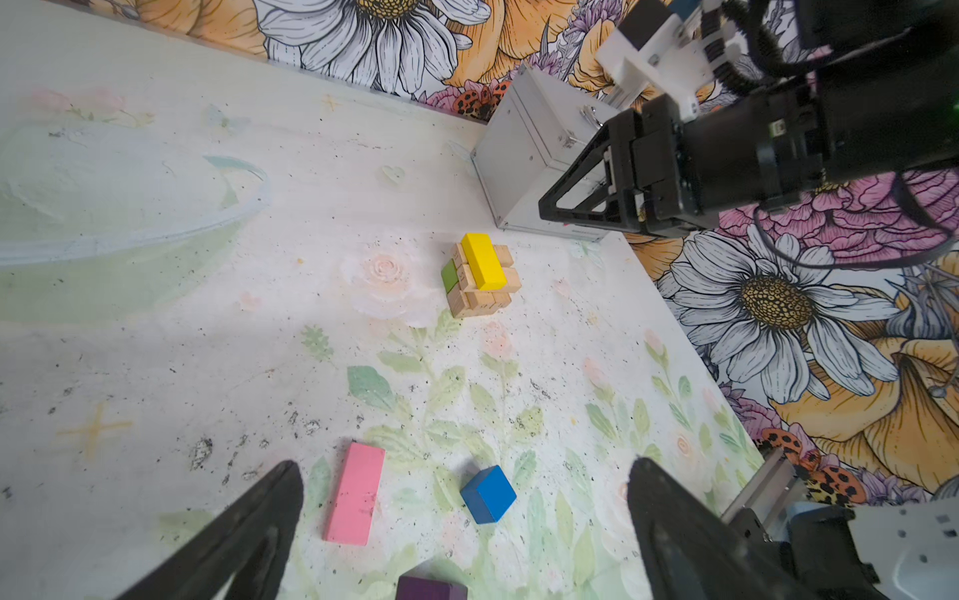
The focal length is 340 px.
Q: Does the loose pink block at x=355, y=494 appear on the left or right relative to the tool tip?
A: left
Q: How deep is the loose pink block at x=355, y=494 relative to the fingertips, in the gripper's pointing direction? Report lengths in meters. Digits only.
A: 0.099
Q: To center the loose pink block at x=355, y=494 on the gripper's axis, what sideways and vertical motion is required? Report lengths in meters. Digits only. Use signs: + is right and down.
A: (-0.081, 0.151)
